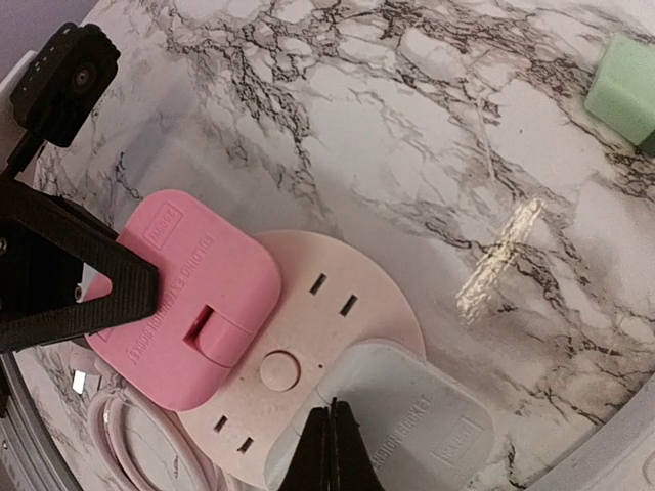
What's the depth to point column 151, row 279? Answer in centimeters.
10.1 cm.
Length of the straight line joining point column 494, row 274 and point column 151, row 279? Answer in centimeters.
12.5 cm.
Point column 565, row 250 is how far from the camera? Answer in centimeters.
12.0 cm.
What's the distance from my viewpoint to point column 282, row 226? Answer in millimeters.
161 mm.
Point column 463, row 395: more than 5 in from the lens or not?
No.
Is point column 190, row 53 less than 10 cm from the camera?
No.
